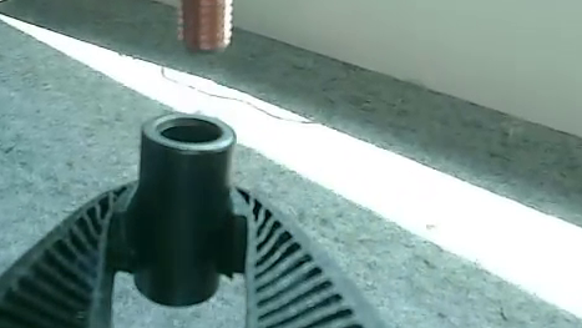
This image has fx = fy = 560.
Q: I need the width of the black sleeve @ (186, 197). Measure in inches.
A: Somewhere near 0.8 in.
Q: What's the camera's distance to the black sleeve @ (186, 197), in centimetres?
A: 10.8 cm or so.
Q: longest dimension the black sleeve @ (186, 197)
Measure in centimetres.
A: I'd say 3.9 cm.
